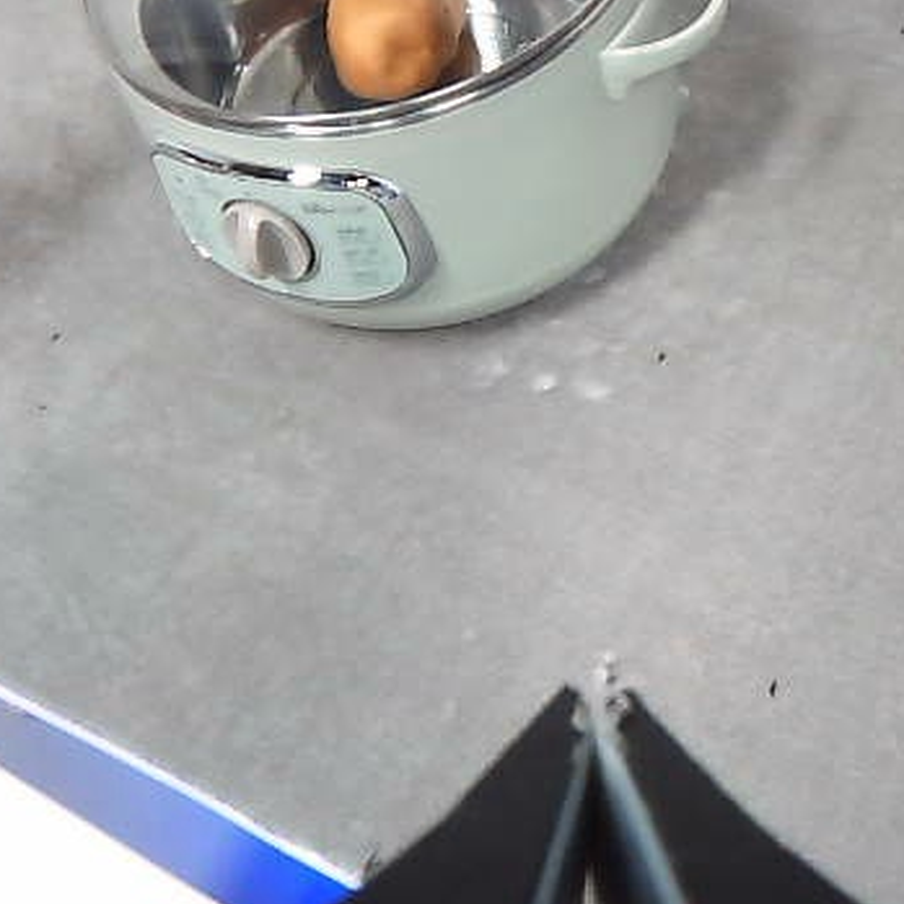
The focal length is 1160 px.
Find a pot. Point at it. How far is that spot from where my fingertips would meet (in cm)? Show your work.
Where the fingertips would meet: at (604, 711), depth ≈ 13.4 cm
Pot: at (420, 211), depth ≈ 46.1 cm
Ahead = object depth - fingertip depth = 46.1 - 13.4 = 32.7 cm
Right of the fingertips ≈ -7.3 cm
Down from the fingertips ≈ -13.4 cm
Distance = sqrt(ahead^2 + right^2 + down^2) = sqrt(32.7^2 + (-7.3)^2 + (-13.4)^2) = 36.1 cm
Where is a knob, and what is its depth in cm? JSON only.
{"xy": [270, 244], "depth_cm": 47.1}
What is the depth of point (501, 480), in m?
0.504
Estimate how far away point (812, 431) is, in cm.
49.7
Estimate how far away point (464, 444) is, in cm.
51.5
